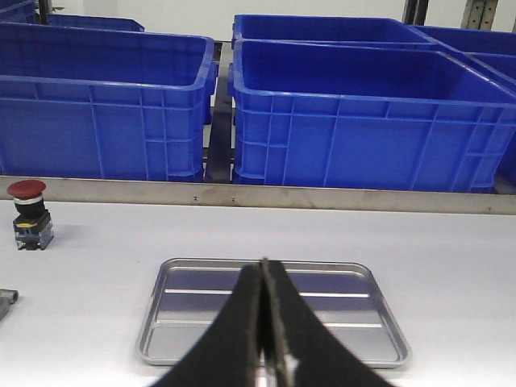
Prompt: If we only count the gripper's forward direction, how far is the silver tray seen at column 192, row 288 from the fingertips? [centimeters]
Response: 25.6 centimeters

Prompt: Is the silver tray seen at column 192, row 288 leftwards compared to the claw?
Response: Yes

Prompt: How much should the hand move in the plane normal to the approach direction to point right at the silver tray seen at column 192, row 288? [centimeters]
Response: Left 7.2 centimeters; down 17.9 centimeters

